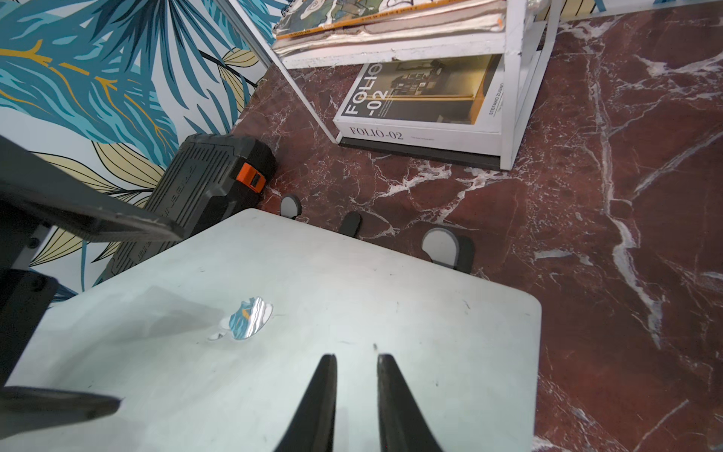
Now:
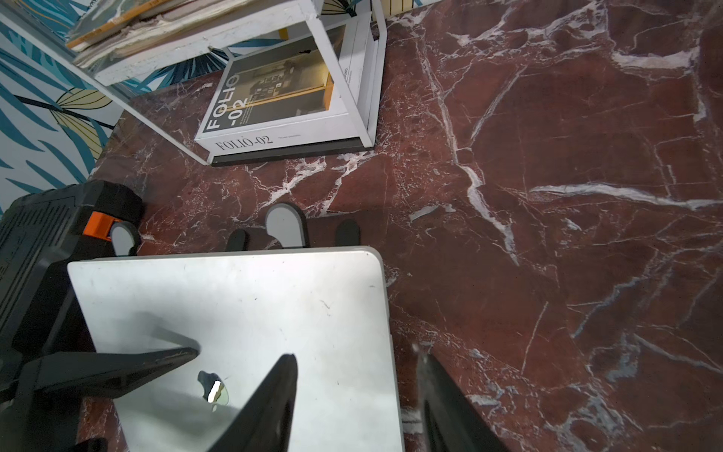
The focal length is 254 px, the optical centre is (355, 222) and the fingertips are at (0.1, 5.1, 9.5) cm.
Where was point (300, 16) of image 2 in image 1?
[500, 48]
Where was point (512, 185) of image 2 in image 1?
[678, 260]
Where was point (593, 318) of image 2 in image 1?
out of view
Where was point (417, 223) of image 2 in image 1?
[542, 264]
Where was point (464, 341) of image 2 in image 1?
[569, 397]
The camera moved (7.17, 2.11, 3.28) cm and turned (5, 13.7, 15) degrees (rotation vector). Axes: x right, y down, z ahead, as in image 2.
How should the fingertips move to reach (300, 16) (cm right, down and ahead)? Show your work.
Same point in image 1: (500, 48)
Lens distortion: small
Corrected for the turn = (500, 48) rotated by (-5, -13.7, -15) degrees = (384, 70)
Parallax in x = 384 − 300 = 84 px
Pixels from centre = 384 − 355 = 29 px
Depth = (focal length × move right − pixels from centre × move ahead) / parallax = (254 × 7.17 − 29 × 3.28) / 84 = (1821.18 − 95.12) / 84 = 1726.06 / 84 = 20.5 cm
Right of the camera ≈ -4.5 cm
Down from the camera ≈ -15.5 cm
Offset = (right, down, depth) − fingertips = (-4.5, -15.5, 20.5) − (0.1, 5.1, 9.5) = (-4.6, -20.6, 11.0) cm
Between the fingers? no
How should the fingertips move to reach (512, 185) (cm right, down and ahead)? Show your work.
Same point in image 1: (678, 260)
Lens distortion: small
Corrected for the turn = (678, 260) rotated by (-5, -13.7, -15) degrees = (557, 212)
Parallax in x = 557 − 512 = 45 px
Pixels from centre = 557 − 355 = 202 px
Depth = (focal length × move right − pixels from centre × move ahead) / parallax = (254 × 7.17 − 202 × 3.28) / 45 = (1821.18 − 662.56) / 45 = 1158.62 / 45 = 25.7 cm
Right of the camera ≈ 15.9 cm
Down from the camera ≈ -3.5 cm
Offset = (right, down, depth) − fingertips = (15.9, -3.5, 25.7) − (0.1, 5.1, 9.5) = (15.8, -8.6, 16.2) cm
Between the fingers? no
